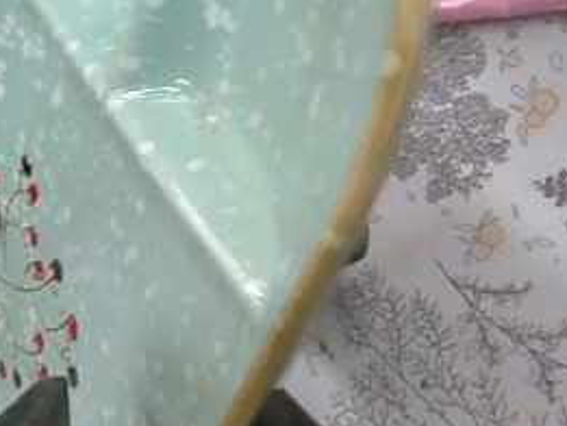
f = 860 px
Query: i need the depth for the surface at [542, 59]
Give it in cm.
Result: 39 cm or so.
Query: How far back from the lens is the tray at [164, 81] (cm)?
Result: Roughly 14 cm.
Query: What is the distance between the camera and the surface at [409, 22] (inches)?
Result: 3 in, roughly.
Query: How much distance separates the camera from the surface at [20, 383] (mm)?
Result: 219 mm or so.
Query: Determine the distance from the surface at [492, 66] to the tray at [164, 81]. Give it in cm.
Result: About 28 cm, straight-line.
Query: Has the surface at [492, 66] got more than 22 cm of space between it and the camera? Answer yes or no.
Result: yes
